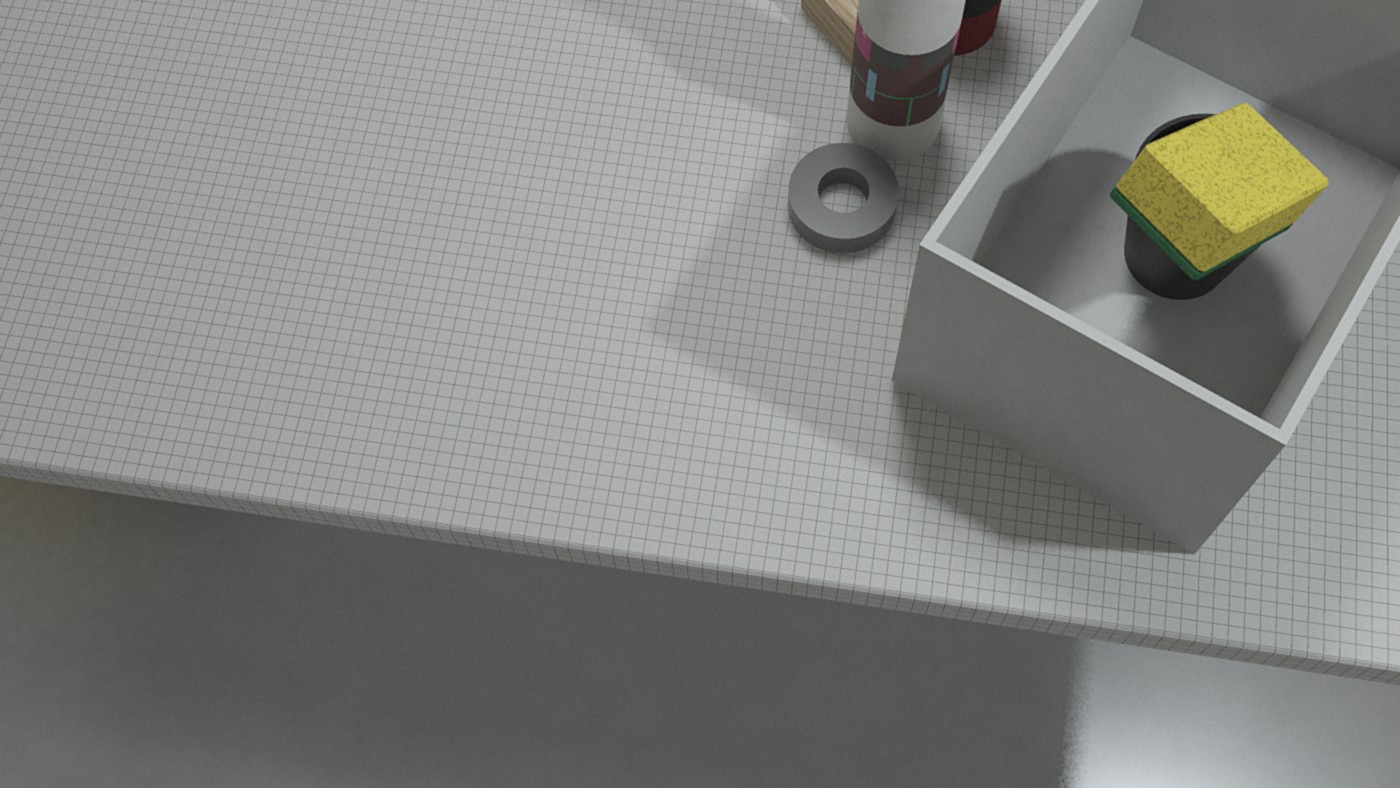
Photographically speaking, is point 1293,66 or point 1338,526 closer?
point 1338,526

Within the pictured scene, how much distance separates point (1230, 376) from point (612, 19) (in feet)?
1.501

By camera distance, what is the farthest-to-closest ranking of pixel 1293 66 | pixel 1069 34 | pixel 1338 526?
pixel 1293 66, pixel 1338 526, pixel 1069 34

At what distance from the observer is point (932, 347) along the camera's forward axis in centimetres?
90.8

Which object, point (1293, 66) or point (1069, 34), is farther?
point (1293, 66)

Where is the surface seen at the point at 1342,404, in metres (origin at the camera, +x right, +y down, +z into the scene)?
(0.379, 0.006, 0.963)

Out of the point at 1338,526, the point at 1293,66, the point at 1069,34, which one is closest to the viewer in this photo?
the point at 1069,34

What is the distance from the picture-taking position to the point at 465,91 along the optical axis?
1.065m

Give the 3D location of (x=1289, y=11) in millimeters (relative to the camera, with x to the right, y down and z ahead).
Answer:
(349, -226, 966)

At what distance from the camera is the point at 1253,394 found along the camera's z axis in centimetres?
96.4

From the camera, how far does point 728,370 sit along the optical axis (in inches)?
38.65

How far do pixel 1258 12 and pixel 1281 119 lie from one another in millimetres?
86

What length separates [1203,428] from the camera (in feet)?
2.644

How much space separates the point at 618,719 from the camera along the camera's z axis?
1.514 m

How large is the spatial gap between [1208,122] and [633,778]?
85.9 centimetres

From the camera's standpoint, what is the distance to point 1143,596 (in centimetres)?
92.0

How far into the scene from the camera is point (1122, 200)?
86.3 cm

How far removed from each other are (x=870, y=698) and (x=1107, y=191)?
64.9cm

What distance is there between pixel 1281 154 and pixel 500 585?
35.74 inches

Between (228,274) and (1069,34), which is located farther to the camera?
(228,274)

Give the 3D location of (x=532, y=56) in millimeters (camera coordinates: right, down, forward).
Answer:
(-110, -222, 1074)

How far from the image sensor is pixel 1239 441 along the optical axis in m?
0.796

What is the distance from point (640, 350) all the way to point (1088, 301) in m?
0.273
